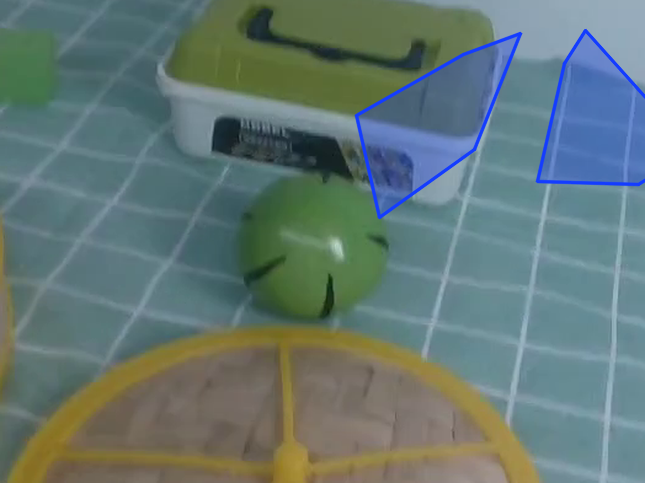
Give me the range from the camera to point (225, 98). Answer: 60.0 cm.
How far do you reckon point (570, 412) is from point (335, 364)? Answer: 11.3 cm.
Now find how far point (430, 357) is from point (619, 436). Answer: 9.5 cm.
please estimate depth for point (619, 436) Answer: 50.2 cm.
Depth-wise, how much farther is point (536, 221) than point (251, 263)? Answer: 9.9 cm.
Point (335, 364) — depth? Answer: 49.3 cm.
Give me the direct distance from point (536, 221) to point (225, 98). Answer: 18.6 cm.
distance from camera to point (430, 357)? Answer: 53.3 cm.
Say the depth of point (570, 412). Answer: 51.2 cm.
